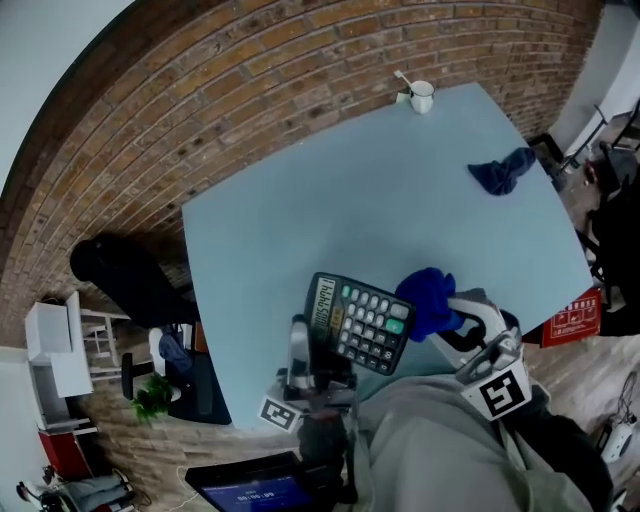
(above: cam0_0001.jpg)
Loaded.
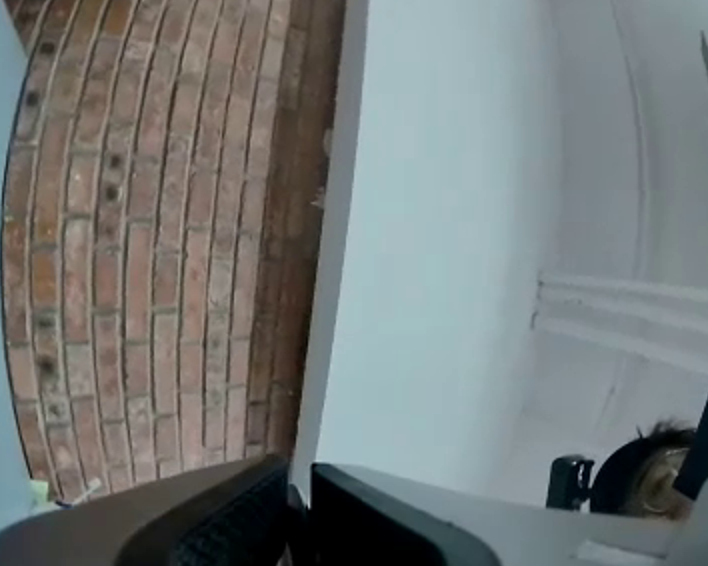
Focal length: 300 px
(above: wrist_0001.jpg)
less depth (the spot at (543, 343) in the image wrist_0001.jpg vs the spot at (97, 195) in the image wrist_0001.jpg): The spot at (97, 195) in the image wrist_0001.jpg
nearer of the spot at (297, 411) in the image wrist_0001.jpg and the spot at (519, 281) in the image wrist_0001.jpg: The spot at (297, 411) in the image wrist_0001.jpg
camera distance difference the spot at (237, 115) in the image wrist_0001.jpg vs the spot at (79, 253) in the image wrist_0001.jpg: 178 mm
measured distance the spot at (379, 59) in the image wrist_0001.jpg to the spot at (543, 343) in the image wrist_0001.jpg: 1681 mm
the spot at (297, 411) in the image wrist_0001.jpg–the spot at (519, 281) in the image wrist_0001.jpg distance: 1136 mm
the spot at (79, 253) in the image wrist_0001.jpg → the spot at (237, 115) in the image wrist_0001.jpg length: 439 mm
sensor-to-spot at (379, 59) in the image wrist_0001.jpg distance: 669 mm
